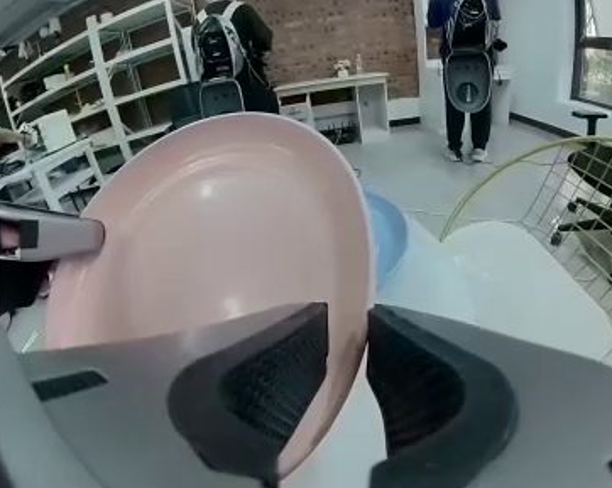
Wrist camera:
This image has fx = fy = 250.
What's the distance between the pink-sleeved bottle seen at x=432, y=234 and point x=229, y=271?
no pink-sleeved bottle visible
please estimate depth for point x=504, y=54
about 199 cm
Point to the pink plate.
x=210, y=230
